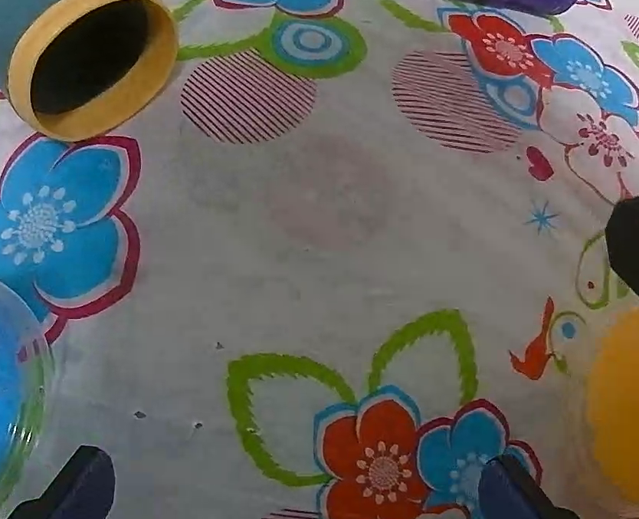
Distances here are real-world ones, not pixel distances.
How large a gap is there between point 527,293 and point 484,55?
128mm

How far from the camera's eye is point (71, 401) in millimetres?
123

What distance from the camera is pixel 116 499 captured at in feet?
0.366

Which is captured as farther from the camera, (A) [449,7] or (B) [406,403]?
(A) [449,7]

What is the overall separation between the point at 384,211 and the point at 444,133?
4.9 centimetres

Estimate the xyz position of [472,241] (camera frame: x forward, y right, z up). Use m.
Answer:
(0.159, 0.053, 0.007)

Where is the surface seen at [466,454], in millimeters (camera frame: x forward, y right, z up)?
(126, 44, -56)

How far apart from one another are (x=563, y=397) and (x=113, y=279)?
152 mm

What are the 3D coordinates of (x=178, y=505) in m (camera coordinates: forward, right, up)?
(0.113, -0.039, -0.067)

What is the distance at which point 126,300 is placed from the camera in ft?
0.457

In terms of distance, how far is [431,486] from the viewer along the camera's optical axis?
0.397 feet

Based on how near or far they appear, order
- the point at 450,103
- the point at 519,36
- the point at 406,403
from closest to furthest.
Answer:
the point at 406,403 < the point at 450,103 < the point at 519,36

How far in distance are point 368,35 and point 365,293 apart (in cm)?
13.4

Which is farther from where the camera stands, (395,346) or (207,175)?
(207,175)

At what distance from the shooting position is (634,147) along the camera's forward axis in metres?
0.195

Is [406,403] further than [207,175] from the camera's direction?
No

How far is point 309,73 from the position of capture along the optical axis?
191 millimetres

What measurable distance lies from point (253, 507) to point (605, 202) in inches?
7.08

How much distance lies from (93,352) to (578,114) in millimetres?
230

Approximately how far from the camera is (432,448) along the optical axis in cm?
12.6

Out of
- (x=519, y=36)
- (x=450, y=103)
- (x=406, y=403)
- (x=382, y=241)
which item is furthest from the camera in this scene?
(x=519, y=36)

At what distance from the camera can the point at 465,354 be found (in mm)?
140

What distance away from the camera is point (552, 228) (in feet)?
0.542
